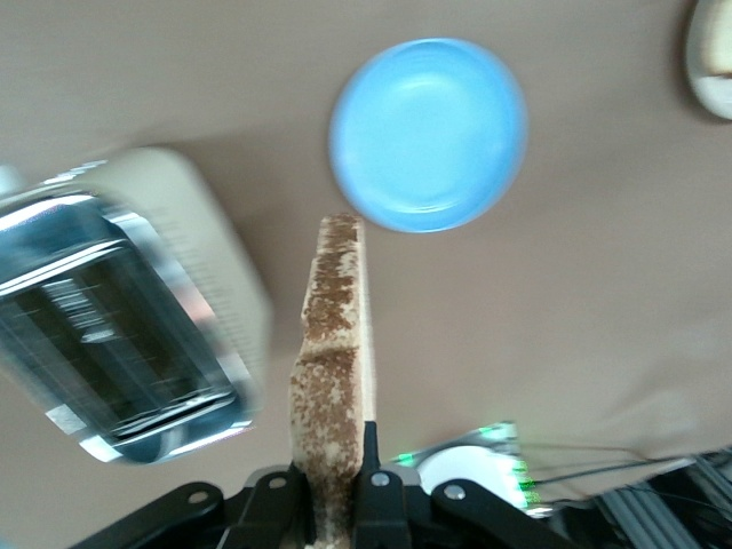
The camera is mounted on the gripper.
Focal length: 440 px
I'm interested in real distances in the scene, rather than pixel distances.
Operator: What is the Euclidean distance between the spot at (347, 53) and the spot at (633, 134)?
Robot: ~0.348 meters
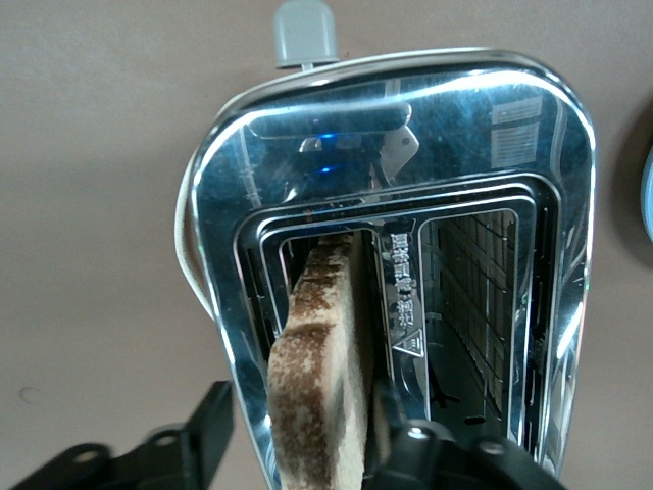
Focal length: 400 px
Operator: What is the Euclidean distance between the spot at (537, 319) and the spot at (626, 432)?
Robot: ~0.403 meters
